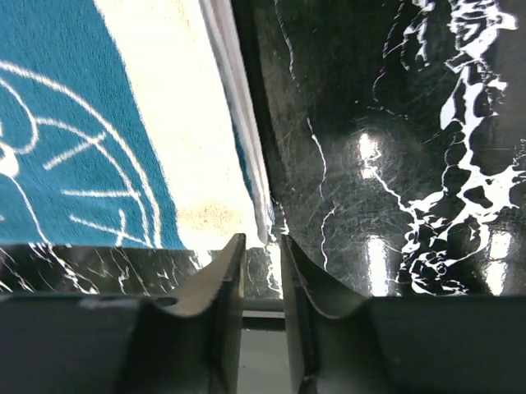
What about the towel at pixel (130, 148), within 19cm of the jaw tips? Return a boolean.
True
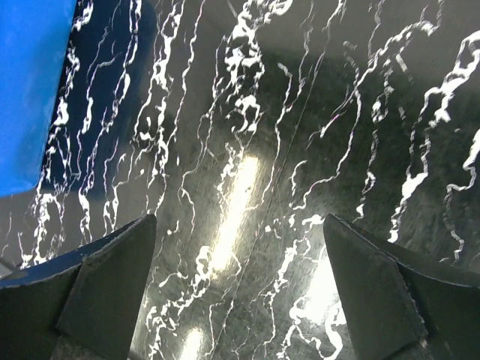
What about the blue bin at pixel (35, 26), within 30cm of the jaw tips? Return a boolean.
False
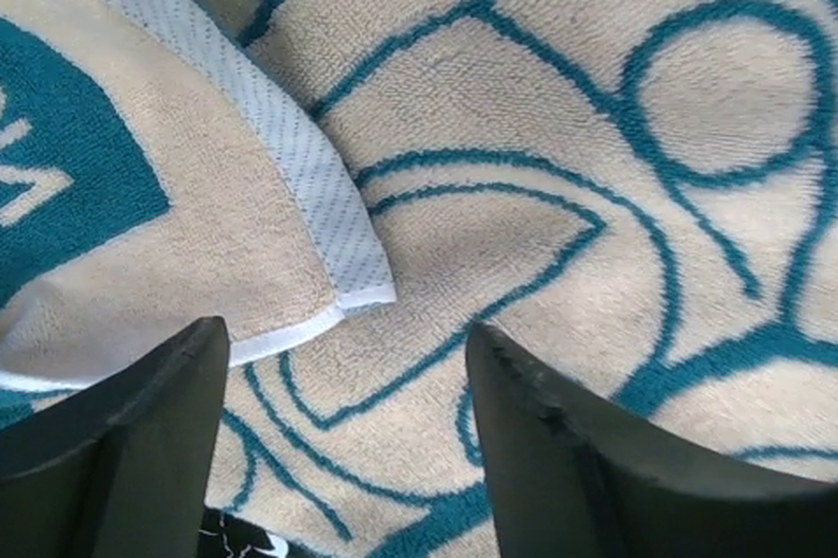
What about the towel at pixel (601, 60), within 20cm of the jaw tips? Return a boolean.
True
